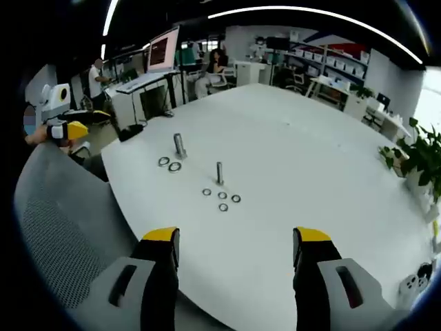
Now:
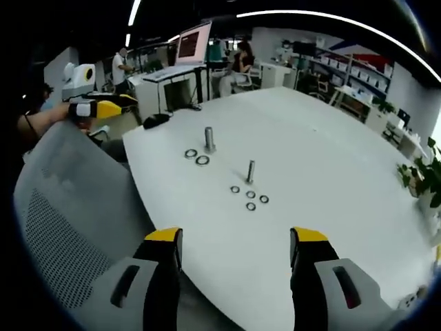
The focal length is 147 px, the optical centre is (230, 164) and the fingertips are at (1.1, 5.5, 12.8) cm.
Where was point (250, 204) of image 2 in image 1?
[222, 205]
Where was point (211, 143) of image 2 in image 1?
[181, 148]
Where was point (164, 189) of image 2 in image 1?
[141, 200]
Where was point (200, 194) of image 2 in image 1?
[174, 200]
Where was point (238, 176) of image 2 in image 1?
[209, 179]
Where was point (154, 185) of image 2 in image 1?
[132, 197]
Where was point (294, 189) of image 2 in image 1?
[267, 185]
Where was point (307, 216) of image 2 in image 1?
[285, 212]
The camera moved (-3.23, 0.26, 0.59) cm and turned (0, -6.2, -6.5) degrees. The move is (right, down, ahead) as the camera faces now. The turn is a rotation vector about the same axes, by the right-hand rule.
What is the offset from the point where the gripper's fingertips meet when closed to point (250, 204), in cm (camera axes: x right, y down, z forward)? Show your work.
Match in image 1: (222, 205)
Lens distortion: small
Corrected for the turn = (222, 205) rotated by (0, 6.2, 6.5) degrees = (233, 205)
Disparity in x = 233 - 250 = -17 px
Pixels from centre = 233 - 230 = 3 px
Depth = (focal length × move right - pixels from centre × move ahead) / disparity = (147 × (-3.23) - 3 × 0.59) / (-17) = (-474.81 - 1.77) / (-17) = -476.58 / (-17) = 28.0 cm
Right of the camera ≈ 3.9 cm
Down from the camera ≈ 7.9 cm
From the fingertips = (right, down, depth) - fingertips = (3.9, 7.9, 28.0) - (1.1, 5.5, 12.8) = (2.8, 2.4, 15.2) cm
Would closing now pinch that exact spot? no
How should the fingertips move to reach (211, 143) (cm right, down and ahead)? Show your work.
Match in image 1: (181, 148)
Lens distortion: too large to triangulate
Depth by eye ≈ 36.5 cm
Right of the camera ≈ -5.0 cm
Down from the camera ≈ -5.5 cm
From the fingertips = (right, down, depth) - fingertips = (-5.0, -5.5, 36.5) - (1.1, 5.5, 12.8) = (-6.1, -11.0, 23.7) cm
Would closing now pinch that exact spot? no
